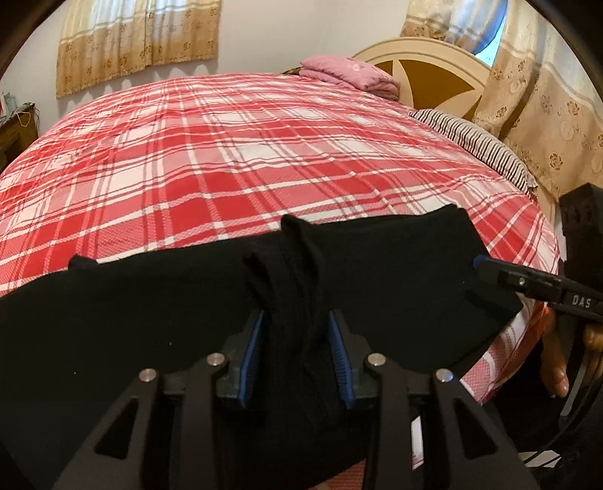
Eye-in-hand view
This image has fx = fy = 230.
Prompt: Depth check: is pixel <228, 300> in front of pixel <222, 167> from the camera's point of view? Return JSON.
Response: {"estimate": true}

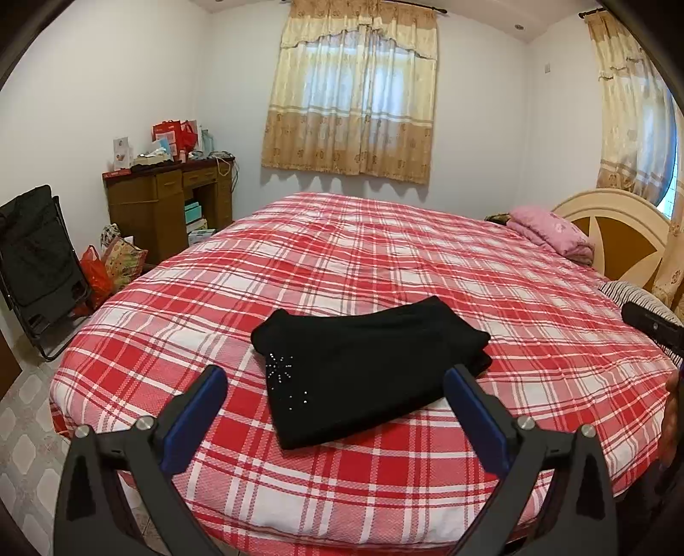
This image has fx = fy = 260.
Prompt: Depth check: is pixel <197, 131> in front of pixel <326, 277> from the camera's point of view? Return JSON.
Response: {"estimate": false}

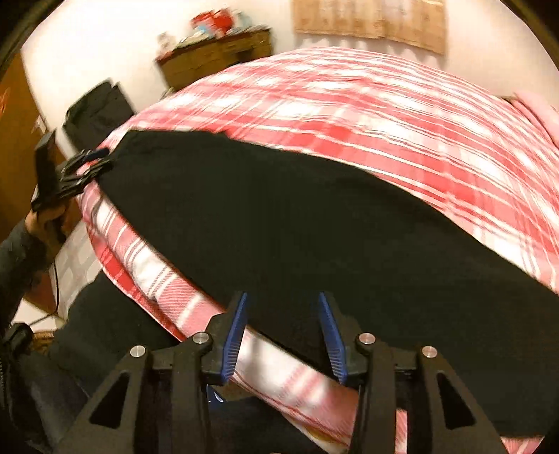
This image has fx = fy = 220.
Prompt: Depth check: is pixel <306, 397> in front of pixel <368, 117> from the camera's point of view? Return JSON.
Response: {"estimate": true}

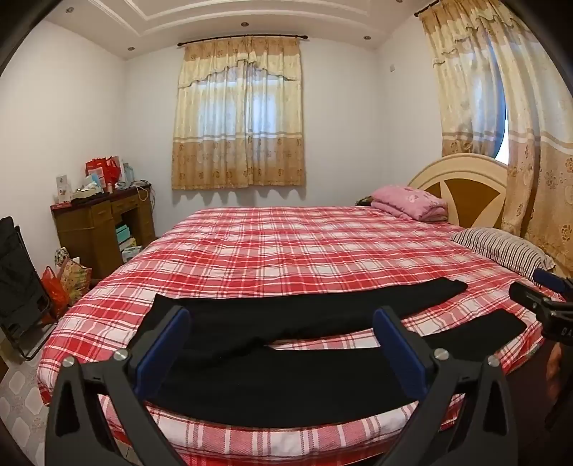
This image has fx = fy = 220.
Prompt: Depth check: is pixel <149, 265> in front of pixel <268, 208> from the camera's point of view? Return JSON.
Response: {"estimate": true}

